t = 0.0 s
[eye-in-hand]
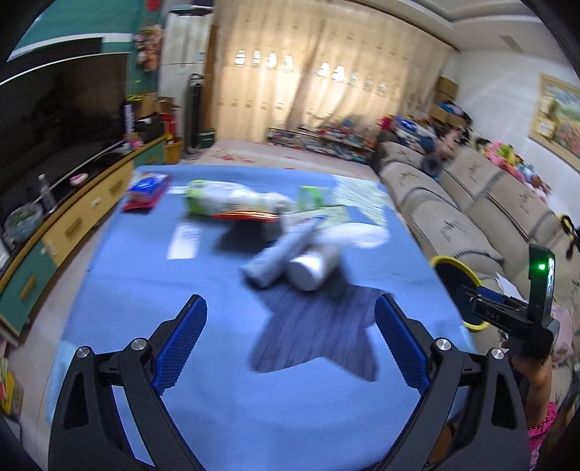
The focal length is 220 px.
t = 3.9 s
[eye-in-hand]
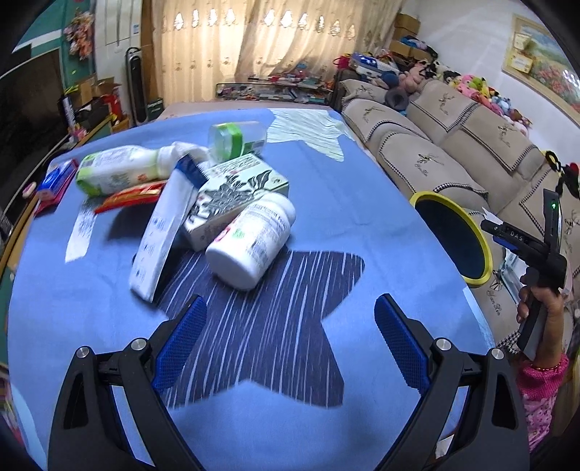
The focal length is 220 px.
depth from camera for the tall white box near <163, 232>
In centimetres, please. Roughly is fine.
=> 15
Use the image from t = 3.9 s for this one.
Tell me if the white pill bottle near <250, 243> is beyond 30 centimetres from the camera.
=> No.
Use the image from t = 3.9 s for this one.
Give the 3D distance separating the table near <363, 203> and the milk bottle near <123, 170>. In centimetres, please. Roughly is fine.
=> 30
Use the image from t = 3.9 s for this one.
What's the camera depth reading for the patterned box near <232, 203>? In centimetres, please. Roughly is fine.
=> 20
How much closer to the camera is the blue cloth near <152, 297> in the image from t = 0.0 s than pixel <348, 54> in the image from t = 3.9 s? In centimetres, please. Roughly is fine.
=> 160
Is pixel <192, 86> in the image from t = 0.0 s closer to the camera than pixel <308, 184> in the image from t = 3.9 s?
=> No.
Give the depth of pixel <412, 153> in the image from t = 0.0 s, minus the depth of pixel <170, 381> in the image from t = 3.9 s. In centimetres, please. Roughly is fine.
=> 183
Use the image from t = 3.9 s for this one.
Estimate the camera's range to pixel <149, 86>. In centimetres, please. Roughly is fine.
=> 168
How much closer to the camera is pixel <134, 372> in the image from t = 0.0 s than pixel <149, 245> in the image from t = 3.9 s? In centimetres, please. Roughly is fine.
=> 10
